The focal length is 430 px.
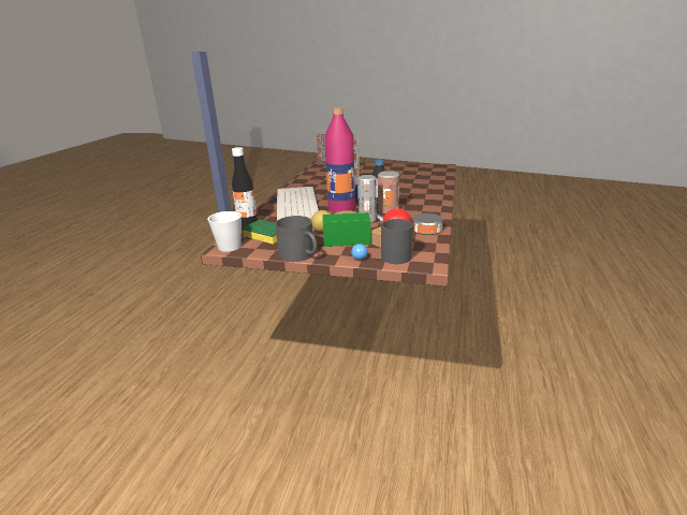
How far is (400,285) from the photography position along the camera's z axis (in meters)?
2.171

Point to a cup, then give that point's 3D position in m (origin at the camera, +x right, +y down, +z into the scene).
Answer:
[227,231], at (-0.298, -0.067, 1.108)

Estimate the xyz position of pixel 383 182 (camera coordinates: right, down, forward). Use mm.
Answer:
(121, -224, 1301)

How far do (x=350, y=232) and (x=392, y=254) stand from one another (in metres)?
0.150

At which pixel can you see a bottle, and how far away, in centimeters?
(243, 189), 121.7 centimeters

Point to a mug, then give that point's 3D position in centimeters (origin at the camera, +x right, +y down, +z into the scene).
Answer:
[396,240], at (12.5, -3.9, 101.8)

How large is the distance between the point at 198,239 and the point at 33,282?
0.895 metres

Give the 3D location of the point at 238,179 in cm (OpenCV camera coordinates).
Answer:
(-29.2, -21.7, 120.9)

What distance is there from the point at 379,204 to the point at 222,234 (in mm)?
492

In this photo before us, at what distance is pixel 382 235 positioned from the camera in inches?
40.90

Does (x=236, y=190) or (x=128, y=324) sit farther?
(x=128, y=324)

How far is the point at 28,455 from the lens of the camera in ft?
4.370

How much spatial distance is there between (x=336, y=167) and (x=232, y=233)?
0.386 m

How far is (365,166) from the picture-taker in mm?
1865

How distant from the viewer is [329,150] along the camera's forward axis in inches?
51.01

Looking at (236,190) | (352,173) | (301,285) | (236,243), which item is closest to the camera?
(236,243)

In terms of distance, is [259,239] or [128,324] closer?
[259,239]

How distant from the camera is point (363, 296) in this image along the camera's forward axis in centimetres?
209.2

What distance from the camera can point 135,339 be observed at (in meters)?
1.846

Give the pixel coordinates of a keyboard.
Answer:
(296, 202)

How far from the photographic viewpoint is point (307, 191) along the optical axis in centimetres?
152.9
